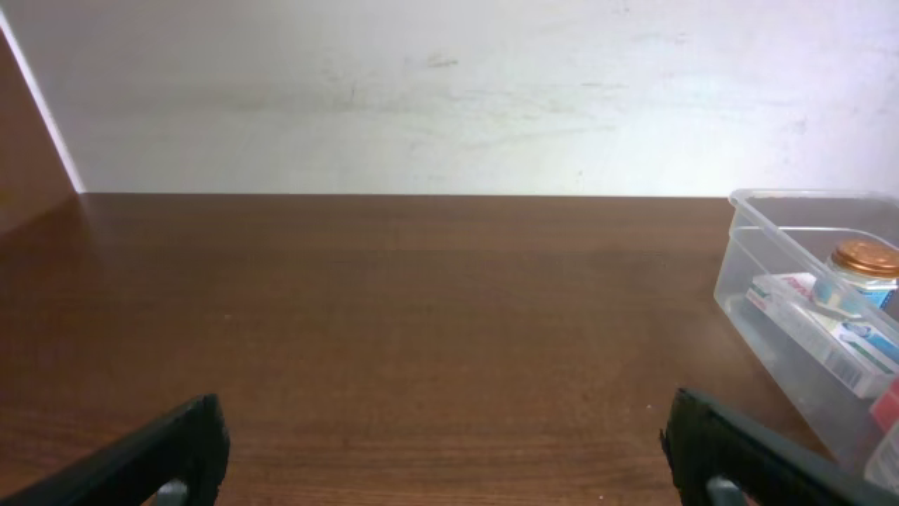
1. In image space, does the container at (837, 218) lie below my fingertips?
Nope.
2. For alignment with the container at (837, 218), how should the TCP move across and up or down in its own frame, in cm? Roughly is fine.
33 right, 7 down
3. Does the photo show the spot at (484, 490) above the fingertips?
Nope.
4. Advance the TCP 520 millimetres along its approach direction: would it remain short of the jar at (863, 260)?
Nope.
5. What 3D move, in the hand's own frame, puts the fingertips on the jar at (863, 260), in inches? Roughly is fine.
12 right, 3 down, 9 forward
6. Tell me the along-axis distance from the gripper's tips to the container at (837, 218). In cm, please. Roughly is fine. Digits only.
29
